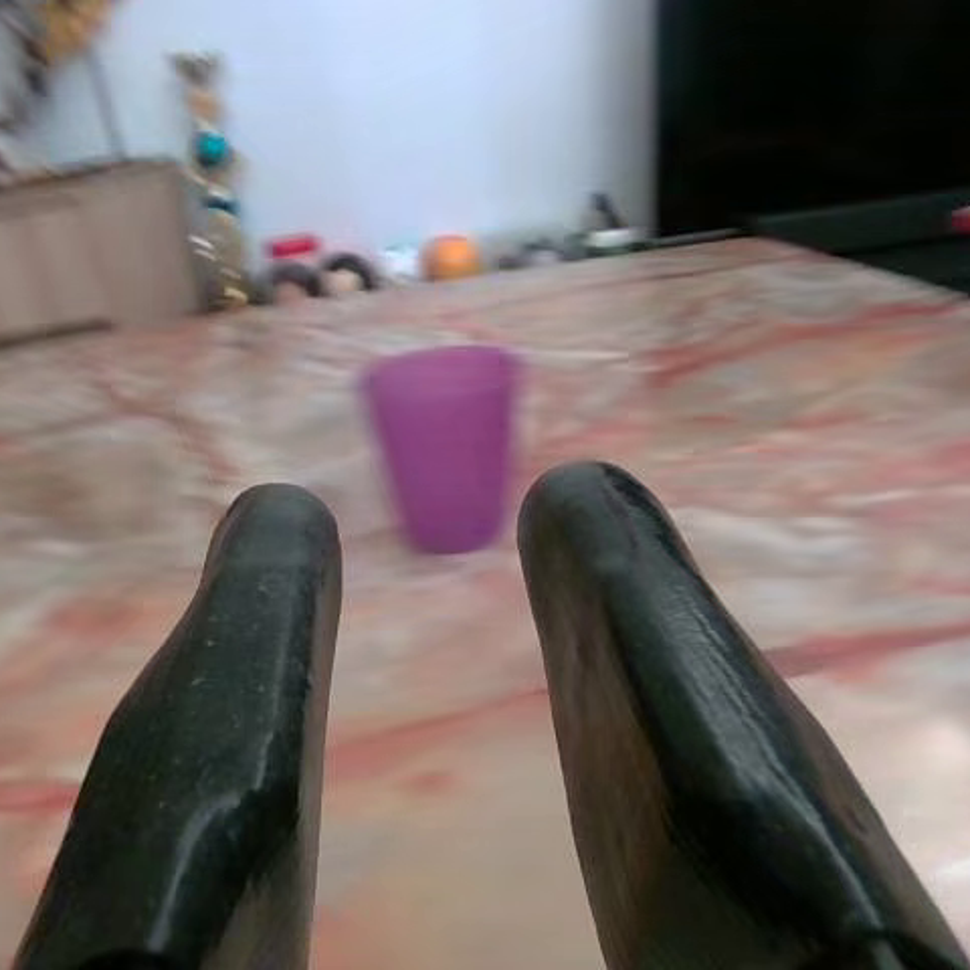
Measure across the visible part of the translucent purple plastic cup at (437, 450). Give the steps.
Physical size ~ 6.0 cm
Edge pixels: (378, 450), (512, 450)
Size in the image = 512 - 378 = 134 px
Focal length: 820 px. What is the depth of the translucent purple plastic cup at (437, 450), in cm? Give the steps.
Distance from the camera = focal length * physical size / size in the image = 820 * 6.0 / 134 = 36.7 cm
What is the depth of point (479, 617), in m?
0.334
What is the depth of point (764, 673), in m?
0.066
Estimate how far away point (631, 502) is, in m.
0.093
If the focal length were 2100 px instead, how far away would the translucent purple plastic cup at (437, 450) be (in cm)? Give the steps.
Distance from the camera = focal length * physical size / size in the image = 2100 * 6.0 / 134 = 94.0 cm
